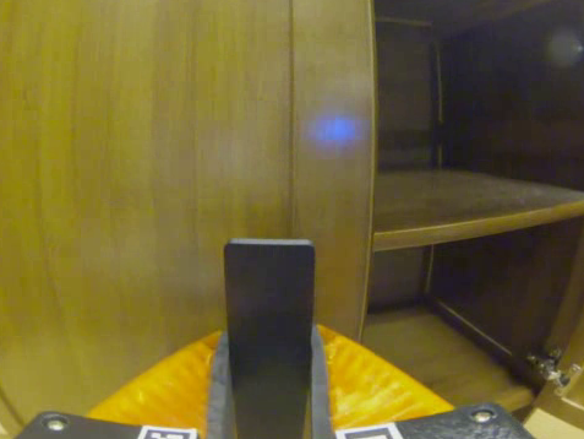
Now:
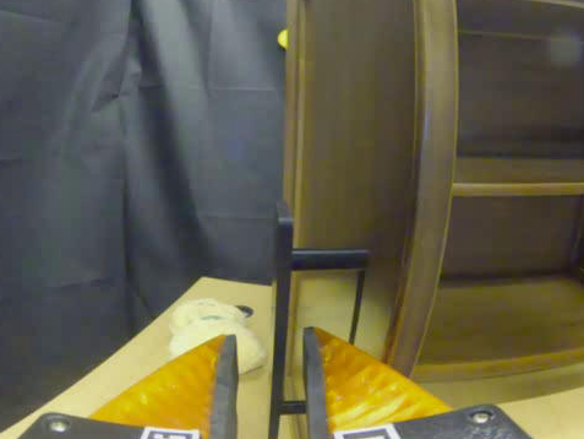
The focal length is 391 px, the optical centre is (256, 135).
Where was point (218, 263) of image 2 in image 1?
hidden
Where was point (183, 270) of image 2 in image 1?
out of view
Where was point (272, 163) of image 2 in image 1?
hidden
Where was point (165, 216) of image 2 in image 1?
out of view
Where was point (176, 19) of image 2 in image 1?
out of view
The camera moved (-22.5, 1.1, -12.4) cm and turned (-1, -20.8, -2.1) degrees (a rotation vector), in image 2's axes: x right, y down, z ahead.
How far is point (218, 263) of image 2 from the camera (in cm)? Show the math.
In image 1: hidden, so can't triangulate
Depth by eye ≈ 118.2 cm
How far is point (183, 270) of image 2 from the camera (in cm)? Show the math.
In image 1: out of view, so can't triangulate
Depth by eye ≈ 121.0 cm
